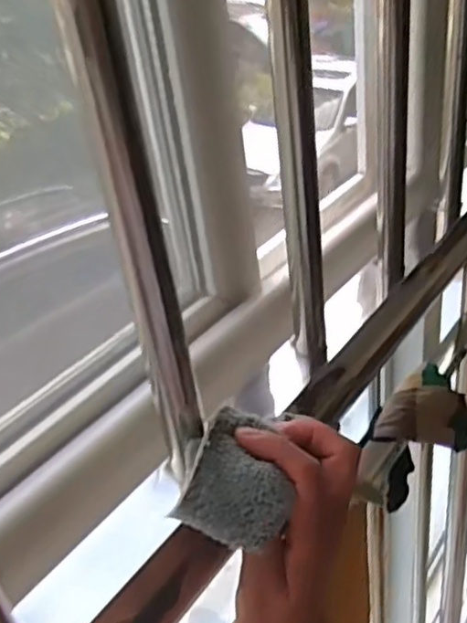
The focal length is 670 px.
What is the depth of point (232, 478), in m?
0.336
